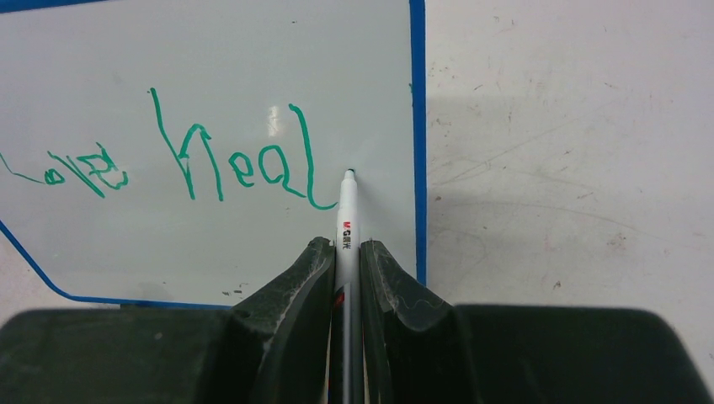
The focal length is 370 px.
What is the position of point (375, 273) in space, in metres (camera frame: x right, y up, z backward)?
(0.006, -0.020, -0.100)

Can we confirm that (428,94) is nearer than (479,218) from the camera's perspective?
No

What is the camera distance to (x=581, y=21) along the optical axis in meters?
0.340

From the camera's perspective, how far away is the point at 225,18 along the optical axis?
152 millimetres

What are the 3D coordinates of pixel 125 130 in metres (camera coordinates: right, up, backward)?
(-0.123, 0.038, -0.194)

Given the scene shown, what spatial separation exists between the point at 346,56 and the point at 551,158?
0.219m

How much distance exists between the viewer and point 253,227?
21.8 cm

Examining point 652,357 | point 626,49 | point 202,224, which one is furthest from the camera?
point 626,49

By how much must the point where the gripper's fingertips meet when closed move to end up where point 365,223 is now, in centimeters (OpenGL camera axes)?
(0.9, 0.6, -5.2)

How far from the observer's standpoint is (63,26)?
0.167 meters

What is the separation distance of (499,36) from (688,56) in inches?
6.10

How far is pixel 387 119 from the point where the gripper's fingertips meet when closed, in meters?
0.060

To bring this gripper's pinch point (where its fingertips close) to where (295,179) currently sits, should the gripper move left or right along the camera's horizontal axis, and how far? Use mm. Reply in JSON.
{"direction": "left", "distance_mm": 28}

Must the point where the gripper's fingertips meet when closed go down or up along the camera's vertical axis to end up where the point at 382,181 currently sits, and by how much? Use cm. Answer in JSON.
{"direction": "up", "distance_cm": 2.8}

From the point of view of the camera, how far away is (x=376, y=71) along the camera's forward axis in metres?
0.153

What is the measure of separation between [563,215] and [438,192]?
0.096 metres

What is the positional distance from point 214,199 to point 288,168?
5.4cm

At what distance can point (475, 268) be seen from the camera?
0.900 ft

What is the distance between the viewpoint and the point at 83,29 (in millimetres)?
166

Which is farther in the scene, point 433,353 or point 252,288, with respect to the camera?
point 252,288

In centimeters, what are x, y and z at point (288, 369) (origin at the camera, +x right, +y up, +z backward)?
(-0.9, -2.3, -5.0)

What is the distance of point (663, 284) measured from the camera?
25.0cm

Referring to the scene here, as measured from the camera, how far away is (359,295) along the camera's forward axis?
4.76 inches

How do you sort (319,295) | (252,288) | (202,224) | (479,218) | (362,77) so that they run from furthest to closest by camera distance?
(479,218) → (252,288) → (202,224) → (362,77) → (319,295)

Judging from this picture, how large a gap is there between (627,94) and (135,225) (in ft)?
1.293

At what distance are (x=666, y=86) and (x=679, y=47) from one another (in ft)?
0.143

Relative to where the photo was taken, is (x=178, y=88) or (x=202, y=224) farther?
(x=202, y=224)
